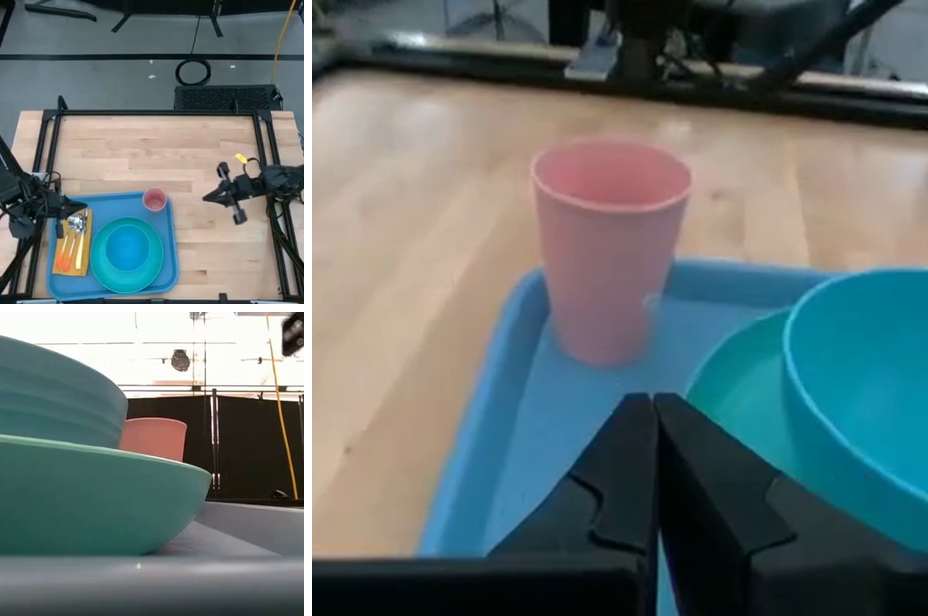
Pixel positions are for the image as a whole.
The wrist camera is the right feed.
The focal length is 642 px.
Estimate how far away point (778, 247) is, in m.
0.468
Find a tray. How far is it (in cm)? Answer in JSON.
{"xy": [522, 405], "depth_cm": 32.4}
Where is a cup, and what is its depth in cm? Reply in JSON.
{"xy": [611, 247], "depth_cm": 29.7}
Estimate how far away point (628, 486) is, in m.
0.072
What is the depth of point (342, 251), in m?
0.438
